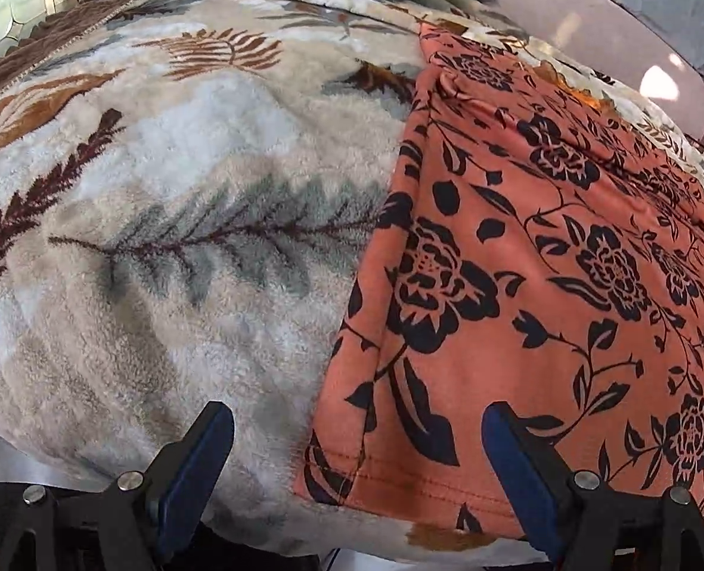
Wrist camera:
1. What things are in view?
An orange fabric with dark flowers, a pale blanket with leaf designs, and two gripper fingers are in view.
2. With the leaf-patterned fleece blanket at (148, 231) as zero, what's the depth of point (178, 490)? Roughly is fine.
Approx. -8 cm
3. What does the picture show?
A two-fingered gripper is above an orange floral-print fabric lying on a fuzzy, leaf-patterned blanket.
